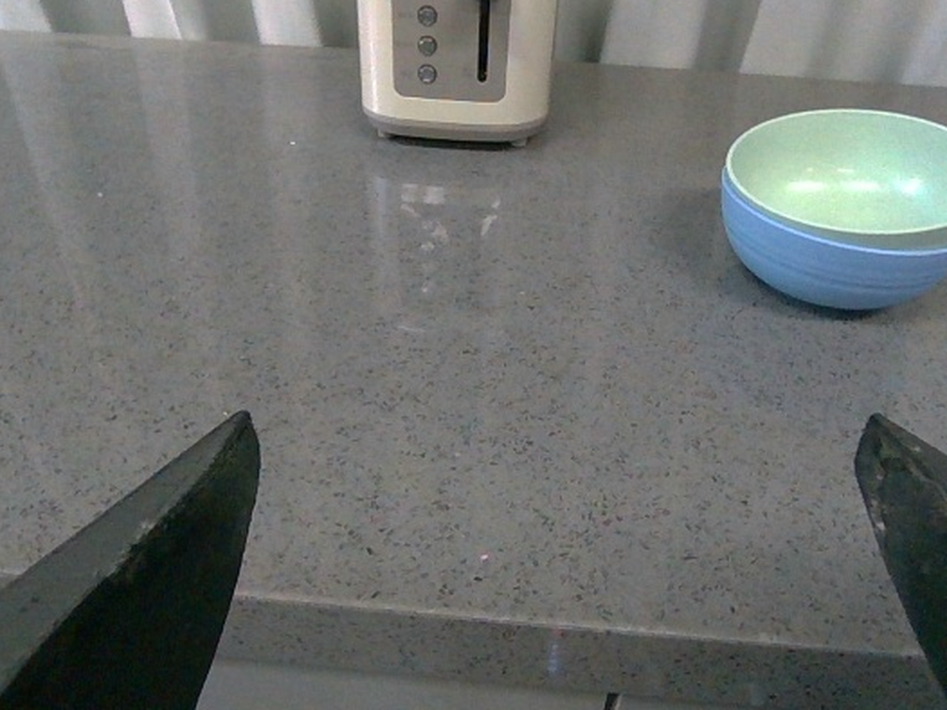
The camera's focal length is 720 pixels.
The blue bowl at pixel <814, 269> lies ahead of the gripper tips, along the gripper axis, by 25.0 cm.
The lateral shift required before the jaws line up with the blue bowl at pixel <814, 269> is 16.4 cm to the right.
The green bowl at pixel <854, 177> has a depth from the camera of 45.4 cm.
Laterally, the green bowl at pixel <854, 177> lies away from the gripper tips by 22.7 cm to the right.
